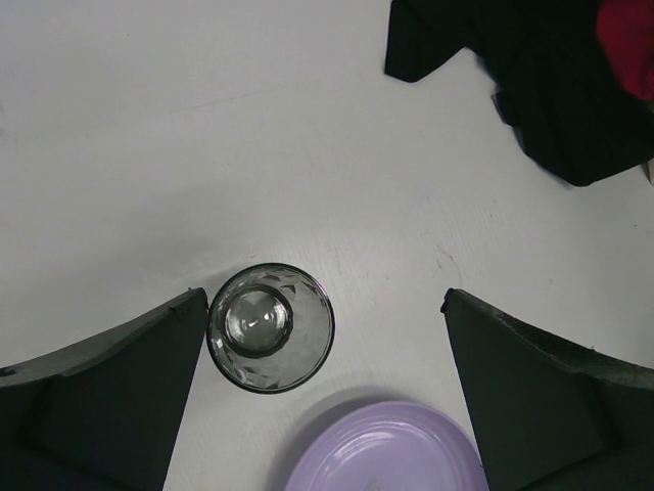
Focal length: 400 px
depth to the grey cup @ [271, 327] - 13.2 inches
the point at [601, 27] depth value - 16.2 inches
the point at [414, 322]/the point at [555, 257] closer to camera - the point at [414, 322]
